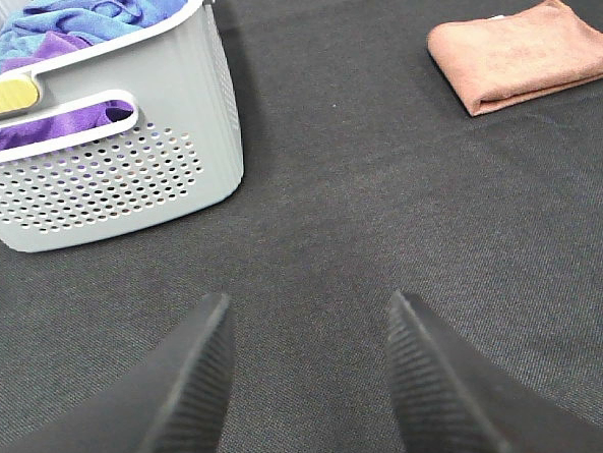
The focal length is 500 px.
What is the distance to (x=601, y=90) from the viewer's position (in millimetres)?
504

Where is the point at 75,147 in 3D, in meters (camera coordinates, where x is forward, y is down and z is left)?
(0.370, -0.058, 0.165)

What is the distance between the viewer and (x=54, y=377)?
0.40 metres

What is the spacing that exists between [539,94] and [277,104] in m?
0.28

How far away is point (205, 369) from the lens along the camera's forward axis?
10.3cm

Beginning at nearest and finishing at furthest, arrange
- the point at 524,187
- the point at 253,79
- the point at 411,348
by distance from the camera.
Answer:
the point at 411,348 < the point at 524,187 < the point at 253,79

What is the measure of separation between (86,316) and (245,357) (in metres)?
0.14

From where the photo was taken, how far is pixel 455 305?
0.39m

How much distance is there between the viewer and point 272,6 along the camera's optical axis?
684 millimetres

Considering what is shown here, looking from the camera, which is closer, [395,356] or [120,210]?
[395,356]

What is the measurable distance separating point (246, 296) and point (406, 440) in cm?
30.6

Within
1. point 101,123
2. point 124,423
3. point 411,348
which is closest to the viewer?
point 124,423

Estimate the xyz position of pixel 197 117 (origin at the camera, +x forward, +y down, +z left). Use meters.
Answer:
(0.388, -0.085, 0.081)

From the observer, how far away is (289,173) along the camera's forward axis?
491 mm

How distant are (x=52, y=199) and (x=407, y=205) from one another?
29.7 cm

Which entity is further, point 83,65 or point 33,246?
point 33,246

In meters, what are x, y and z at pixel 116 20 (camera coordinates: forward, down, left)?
(0.519, -0.214, 0.193)

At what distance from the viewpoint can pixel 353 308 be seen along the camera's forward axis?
15.58 inches

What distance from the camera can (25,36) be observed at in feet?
1.71

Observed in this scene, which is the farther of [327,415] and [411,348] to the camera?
[327,415]

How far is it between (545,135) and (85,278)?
0.44 metres

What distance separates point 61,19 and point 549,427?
0.58m

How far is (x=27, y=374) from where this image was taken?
15.72 inches
